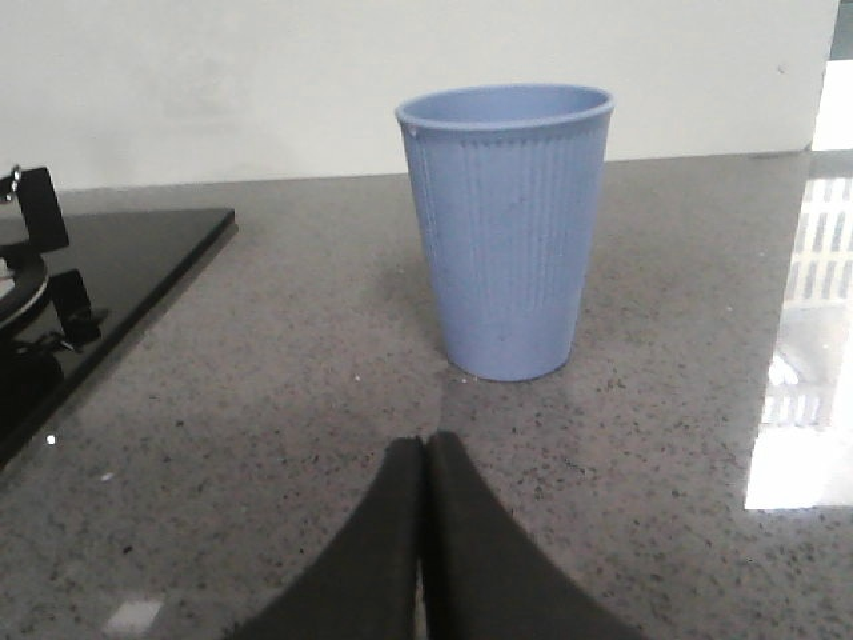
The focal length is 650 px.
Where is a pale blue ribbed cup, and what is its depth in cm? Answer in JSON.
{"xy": [507, 235], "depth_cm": 23.5}
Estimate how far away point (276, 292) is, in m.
0.368
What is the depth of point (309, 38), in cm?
52.3
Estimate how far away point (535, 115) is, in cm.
28.1
